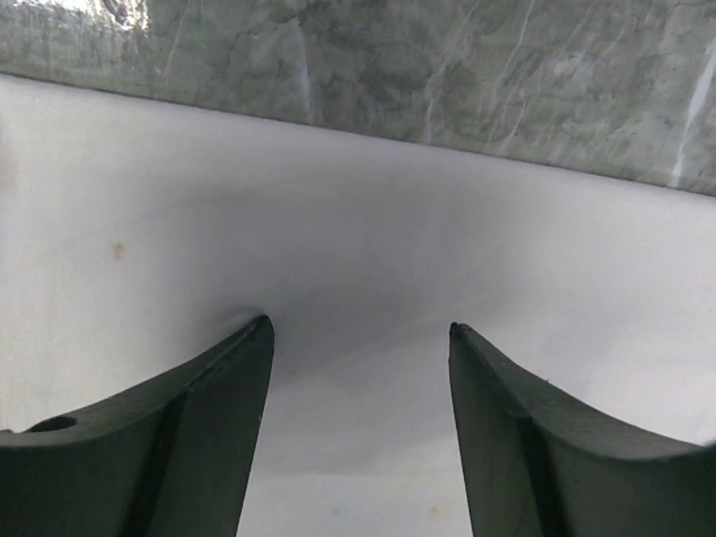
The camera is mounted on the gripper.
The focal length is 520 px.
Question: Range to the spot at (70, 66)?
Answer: Approximately 11.7cm.

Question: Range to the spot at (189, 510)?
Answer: Approximately 9.0cm.

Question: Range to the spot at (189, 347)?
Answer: Approximately 15.1cm.

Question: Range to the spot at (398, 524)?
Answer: Approximately 20.3cm.

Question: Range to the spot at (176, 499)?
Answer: Approximately 8.4cm.

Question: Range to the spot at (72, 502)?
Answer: Approximately 5.8cm.

